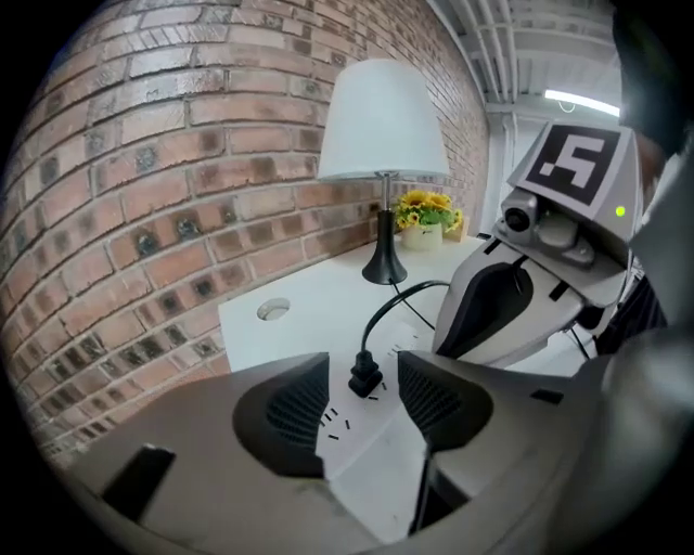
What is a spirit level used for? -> It is used to check whether a surface is perfectly horizontal or vertical.
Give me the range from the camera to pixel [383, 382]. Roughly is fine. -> 13 centimeters
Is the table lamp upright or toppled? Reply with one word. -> Upright
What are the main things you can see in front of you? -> Lamp, power strip, plug, flowers, table, grippers
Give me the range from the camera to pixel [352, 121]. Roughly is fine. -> 15 centimeters
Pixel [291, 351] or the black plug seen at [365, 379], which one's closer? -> the black plug seen at [365, 379]
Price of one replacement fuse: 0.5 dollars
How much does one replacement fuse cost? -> 0.5 dollars
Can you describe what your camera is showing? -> A black plug sits at a white power strip between gripper fingers, with a white-shaded lamp and yellow flowers on a white table beside a brick wall.
